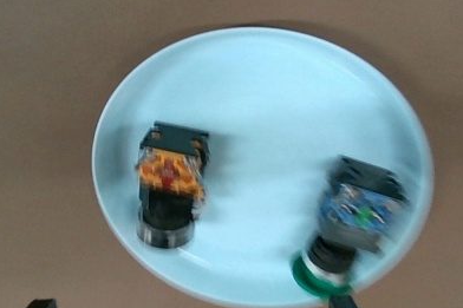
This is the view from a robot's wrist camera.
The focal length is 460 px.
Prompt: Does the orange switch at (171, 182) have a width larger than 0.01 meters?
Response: yes

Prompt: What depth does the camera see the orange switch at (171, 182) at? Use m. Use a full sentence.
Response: The distance from the camera to the orange switch at (171, 182) is 0.240 meters.

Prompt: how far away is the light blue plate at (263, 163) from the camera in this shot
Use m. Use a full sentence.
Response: Along the camera's viewing axis, the light blue plate at (263, 163) is 0.259 meters out.

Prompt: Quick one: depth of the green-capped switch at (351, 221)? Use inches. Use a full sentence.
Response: The green-capped switch at (351, 221) sits 9.4 inches from the camera.

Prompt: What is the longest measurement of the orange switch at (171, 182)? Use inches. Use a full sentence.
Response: The overall length of the orange switch at (171, 182) works out to 2.7 inches.

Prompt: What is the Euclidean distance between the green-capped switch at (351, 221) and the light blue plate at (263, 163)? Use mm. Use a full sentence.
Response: The straight-line distance between the green-capped switch at (351, 221) and the light blue plate at (263, 163) is 56 millimeters.

